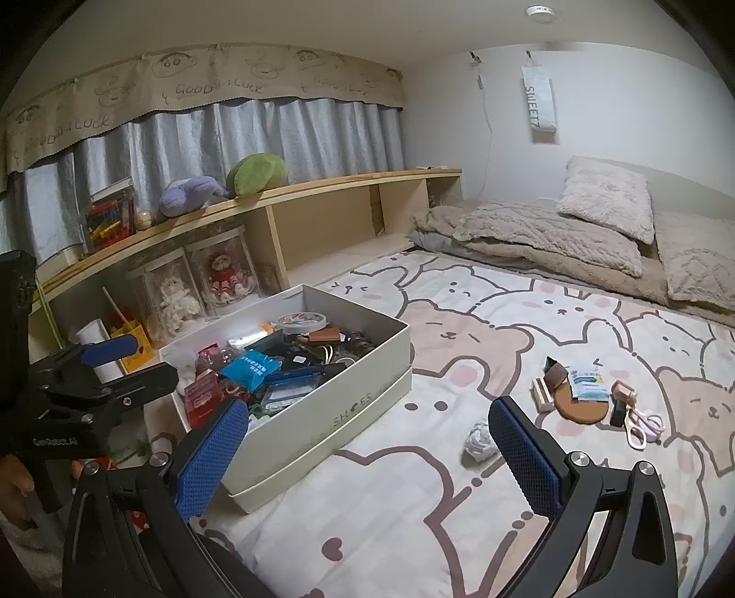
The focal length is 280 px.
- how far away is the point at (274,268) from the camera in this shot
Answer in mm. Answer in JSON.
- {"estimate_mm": 705}
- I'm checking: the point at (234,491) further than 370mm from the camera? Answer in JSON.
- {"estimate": false}
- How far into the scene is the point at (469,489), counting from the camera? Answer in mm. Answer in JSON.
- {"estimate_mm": 265}
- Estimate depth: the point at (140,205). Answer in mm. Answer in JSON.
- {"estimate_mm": 576}
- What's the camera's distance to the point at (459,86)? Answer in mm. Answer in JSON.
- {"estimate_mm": 990}
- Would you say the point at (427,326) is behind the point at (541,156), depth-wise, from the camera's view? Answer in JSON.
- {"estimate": false}
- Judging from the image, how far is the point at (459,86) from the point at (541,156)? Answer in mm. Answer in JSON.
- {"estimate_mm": 527}
